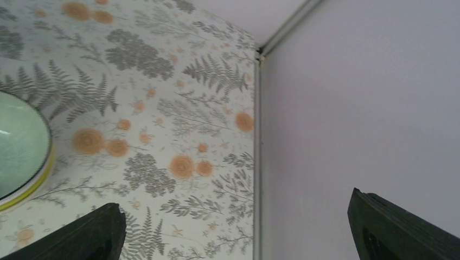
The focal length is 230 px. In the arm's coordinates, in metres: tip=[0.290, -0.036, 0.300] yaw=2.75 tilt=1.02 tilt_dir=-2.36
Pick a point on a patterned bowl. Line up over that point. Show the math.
Patterned bowl: at (26, 151)
Spot straight below the gripper: (127, 236)
Gap right in the picture ~ -0.121 m
Gap up in the picture ~ 0.070 m
Picture right, in the arm's axes = (cos(yaw), sin(yaw)) = (cos(2.75), sin(2.75)) = (-0.924, 0.382)
Picture up, in the arm's axes = (-sin(yaw), cos(yaw)) = (-0.382, -0.924)
Move = gap right * picture right + gap up * picture up = -0.121 * (-0.924, 0.382) + 0.070 * (-0.382, -0.924) = (0.085, -0.111) m
Goal = tip + move = (0.290, -0.036) + (0.085, -0.111) = (0.375, -0.147) m
Length of the move = sqrt(0.085**2 + (-0.111)**2) = 0.140 m
Lined up already (within 0.02 m)? 0.140 >= 0.02, so no
